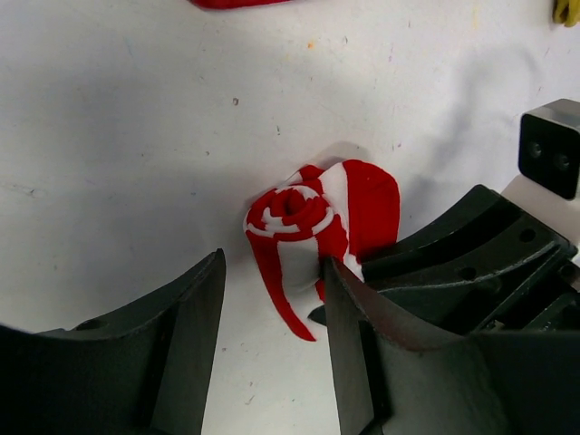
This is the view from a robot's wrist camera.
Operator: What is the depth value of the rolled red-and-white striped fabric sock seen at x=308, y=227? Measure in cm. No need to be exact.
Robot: 15 centimetres
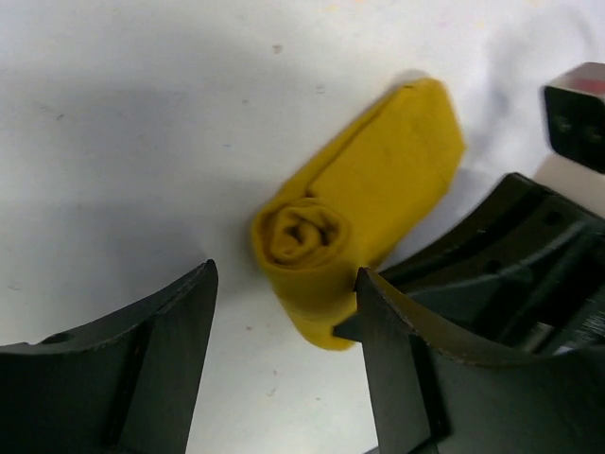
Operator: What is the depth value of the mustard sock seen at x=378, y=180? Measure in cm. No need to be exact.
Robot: 19 centimetres
